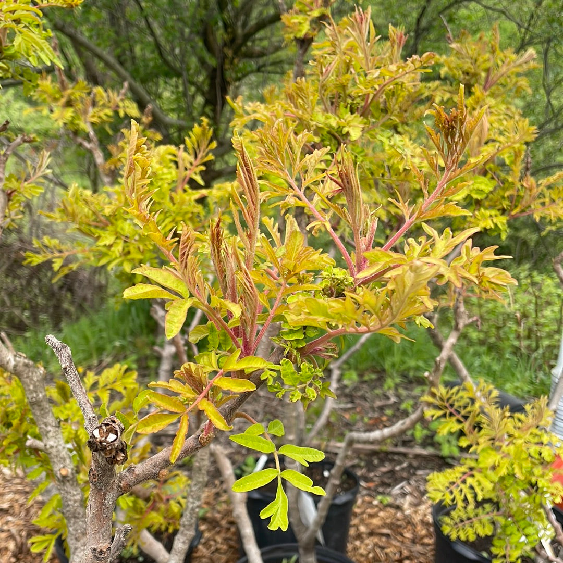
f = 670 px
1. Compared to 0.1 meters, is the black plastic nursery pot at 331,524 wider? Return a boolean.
True
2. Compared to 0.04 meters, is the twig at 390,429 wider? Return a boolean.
False
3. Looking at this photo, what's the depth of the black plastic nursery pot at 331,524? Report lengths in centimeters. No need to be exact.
Around 142 centimeters.
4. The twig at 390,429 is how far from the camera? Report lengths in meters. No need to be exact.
Around 1.11 meters.
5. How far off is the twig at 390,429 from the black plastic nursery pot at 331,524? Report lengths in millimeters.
Around 416 millimeters.
